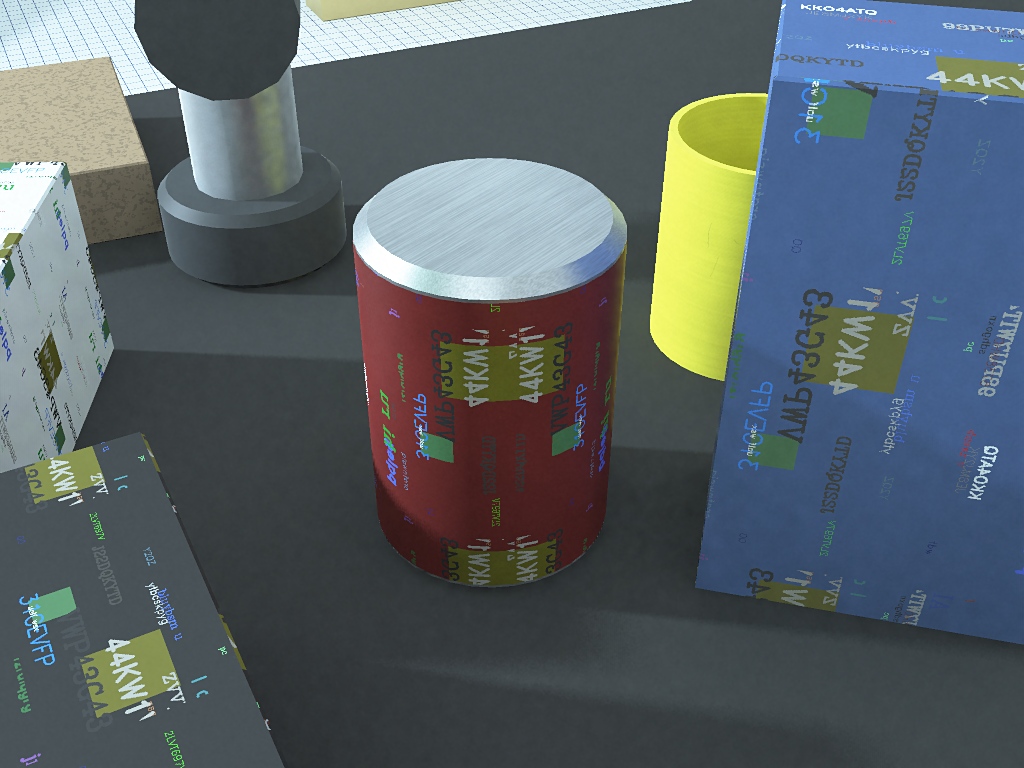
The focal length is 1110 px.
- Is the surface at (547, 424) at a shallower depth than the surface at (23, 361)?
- Yes
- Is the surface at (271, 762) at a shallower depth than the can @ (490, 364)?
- Yes
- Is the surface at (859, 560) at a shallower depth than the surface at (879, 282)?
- No
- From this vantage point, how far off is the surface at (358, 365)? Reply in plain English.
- Close to 42.8 cm.
